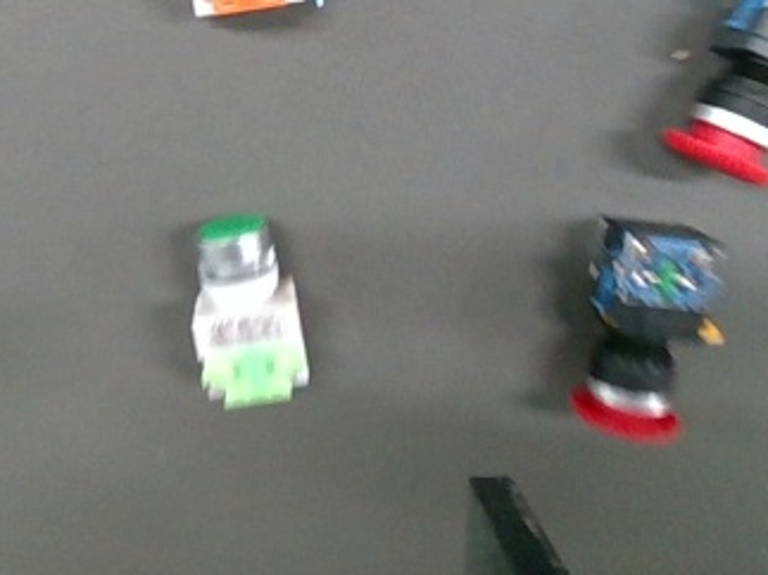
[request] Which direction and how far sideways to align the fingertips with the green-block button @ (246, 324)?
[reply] 0.2 inches right
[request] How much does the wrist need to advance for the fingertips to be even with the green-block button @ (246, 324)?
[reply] 6.3 inches
